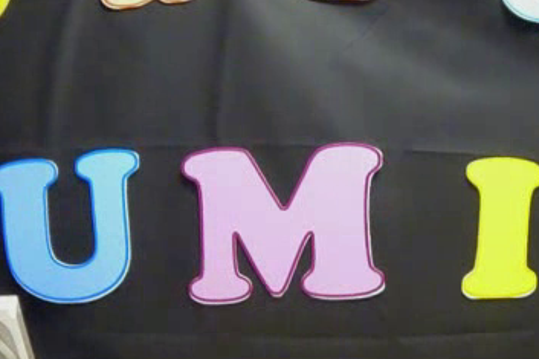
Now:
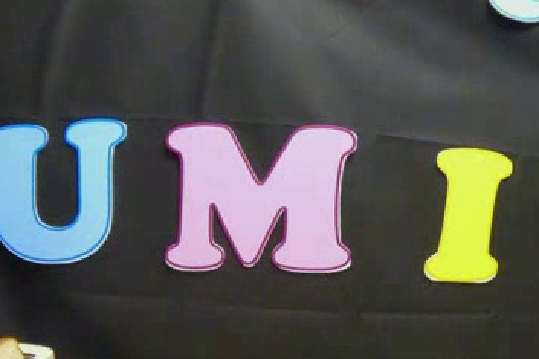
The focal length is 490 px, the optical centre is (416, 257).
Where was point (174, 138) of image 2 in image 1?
[190, 165]
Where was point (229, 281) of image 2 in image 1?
[259, 312]
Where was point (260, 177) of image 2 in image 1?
[283, 202]
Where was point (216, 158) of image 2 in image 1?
[235, 183]
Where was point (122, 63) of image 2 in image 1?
[129, 89]
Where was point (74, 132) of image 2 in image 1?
[84, 164]
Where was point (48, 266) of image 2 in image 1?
[67, 305]
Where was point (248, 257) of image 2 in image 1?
[276, 286]
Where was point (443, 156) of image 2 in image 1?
[472, 168]
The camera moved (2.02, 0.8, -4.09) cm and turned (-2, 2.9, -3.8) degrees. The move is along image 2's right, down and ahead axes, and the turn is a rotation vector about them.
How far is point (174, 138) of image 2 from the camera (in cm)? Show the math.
In image 1: (190, 165)
Lens distortion: too large to triangulate
Depth by eye ≈ 82.1 cm
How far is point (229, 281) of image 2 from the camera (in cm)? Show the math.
In image 1: (259, 312)
Lens distortion: too large to triangulate
Depth by eye ≈ 88.5 cm
